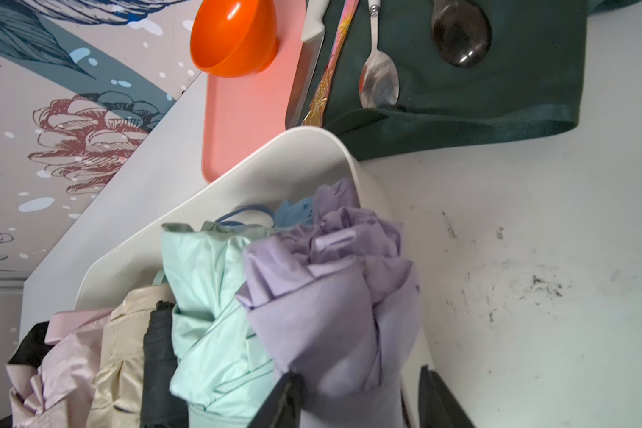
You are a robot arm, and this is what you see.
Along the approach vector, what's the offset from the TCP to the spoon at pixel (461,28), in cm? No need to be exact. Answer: The spoon at pixel (461,28): 19 cm.
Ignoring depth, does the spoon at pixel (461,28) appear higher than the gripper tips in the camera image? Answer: Yes.
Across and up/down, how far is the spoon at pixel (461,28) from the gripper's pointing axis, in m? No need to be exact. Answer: It's 0.08 m right and 0.11 m up in the gripper's frame.
